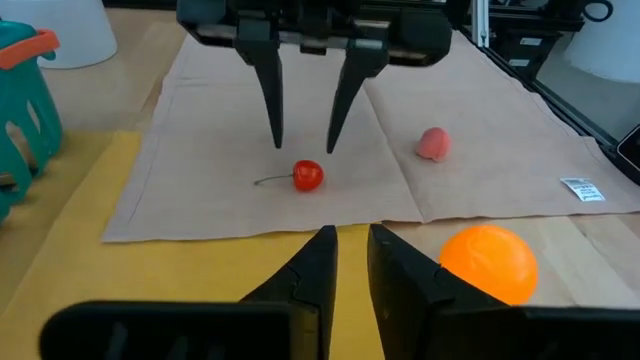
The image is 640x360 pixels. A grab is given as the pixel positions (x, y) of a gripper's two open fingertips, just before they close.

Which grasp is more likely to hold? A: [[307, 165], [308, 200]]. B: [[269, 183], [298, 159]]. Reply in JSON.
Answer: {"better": "A", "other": "slips"}

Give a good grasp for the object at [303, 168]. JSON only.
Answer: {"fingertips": [[303, 155], [309, 212]]}

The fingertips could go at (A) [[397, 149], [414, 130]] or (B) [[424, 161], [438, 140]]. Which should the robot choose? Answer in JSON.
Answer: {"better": "B", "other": "misses"}

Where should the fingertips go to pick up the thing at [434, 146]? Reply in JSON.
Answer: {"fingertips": [[404, 137], [460, 165]]}

